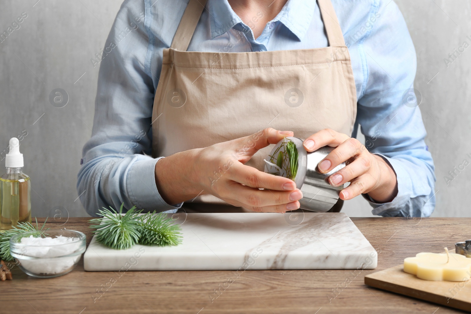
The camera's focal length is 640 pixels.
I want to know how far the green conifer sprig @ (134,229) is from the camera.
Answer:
about 0.747m
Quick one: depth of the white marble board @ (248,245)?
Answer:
about 0.748m
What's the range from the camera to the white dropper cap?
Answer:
about 0.783m
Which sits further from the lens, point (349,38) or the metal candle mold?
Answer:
point (349,38)
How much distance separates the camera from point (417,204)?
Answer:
about 0.969m
